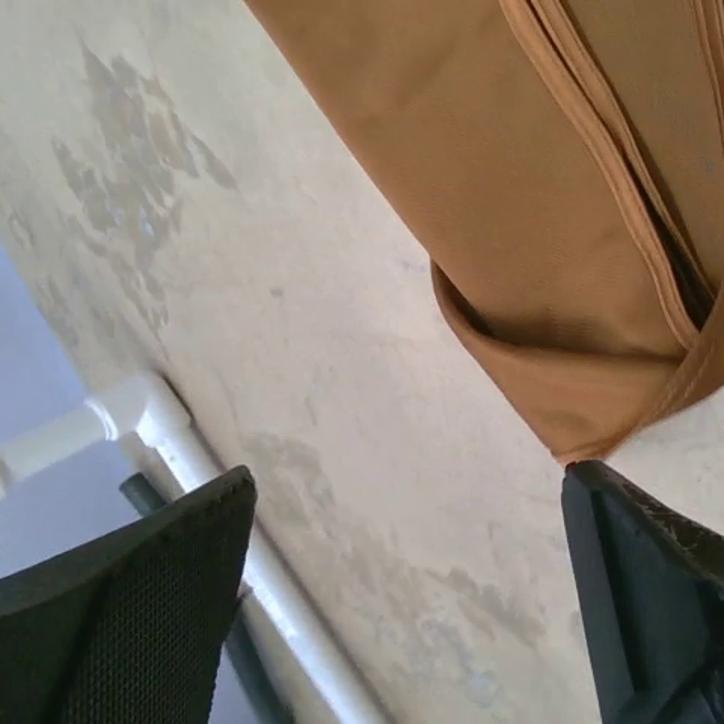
the cloth at pixel (x=605, y=147) left or right of hand: right
depth of the cloth at pixel (x=605, y=147): 7.2 inches
